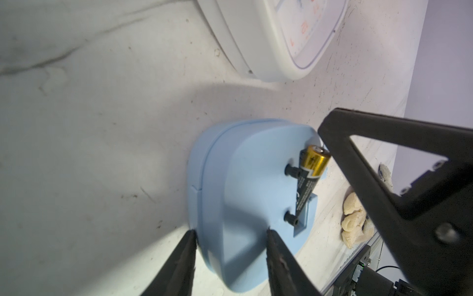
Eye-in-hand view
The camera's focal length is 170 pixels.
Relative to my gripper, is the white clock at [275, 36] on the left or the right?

right

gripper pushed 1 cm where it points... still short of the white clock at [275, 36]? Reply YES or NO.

YES

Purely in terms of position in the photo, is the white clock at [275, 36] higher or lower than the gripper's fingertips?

higher

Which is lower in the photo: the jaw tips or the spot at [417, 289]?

the spot at [417, 289]

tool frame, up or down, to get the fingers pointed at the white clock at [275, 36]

up

